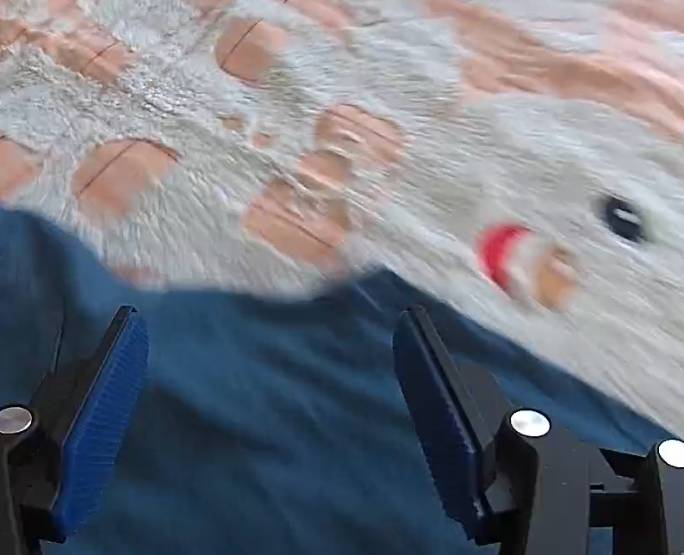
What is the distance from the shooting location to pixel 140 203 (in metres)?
0.239

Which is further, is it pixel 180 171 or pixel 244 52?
pixel 244 52

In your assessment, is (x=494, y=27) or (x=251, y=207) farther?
(x=494, y=27)

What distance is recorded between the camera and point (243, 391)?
18.4cm

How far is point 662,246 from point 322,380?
0.193 m

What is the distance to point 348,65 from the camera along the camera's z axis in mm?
302

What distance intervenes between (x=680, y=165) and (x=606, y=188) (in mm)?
71

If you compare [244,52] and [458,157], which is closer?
[458,157]

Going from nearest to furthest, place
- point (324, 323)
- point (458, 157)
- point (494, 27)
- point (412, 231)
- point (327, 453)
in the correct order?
point (327, 453), point (324, 323), point (412, 231), point (458, 157), point (494, 27)

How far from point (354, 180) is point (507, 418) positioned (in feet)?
0.620

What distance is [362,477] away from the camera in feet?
0.563

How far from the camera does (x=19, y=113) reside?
0.266m

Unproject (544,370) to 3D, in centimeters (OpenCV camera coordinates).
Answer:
(8.2, 3.9, 20.2)

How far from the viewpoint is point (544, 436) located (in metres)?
0.078

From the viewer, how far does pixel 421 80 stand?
0.299 meters

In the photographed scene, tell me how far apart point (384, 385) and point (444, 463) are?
0.100 m

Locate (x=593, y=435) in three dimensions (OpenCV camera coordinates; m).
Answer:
(0.097, 0.063, 0.182)

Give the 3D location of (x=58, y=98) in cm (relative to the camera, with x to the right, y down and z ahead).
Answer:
(-17.0, -10.5, 27.4)

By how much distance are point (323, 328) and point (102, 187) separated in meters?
0.135

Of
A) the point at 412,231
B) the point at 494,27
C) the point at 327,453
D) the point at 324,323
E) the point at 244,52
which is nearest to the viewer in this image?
the point at 327,453

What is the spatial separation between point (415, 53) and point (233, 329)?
0.215m

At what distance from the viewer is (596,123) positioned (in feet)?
0.952

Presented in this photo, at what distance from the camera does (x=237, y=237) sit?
0.234 meters
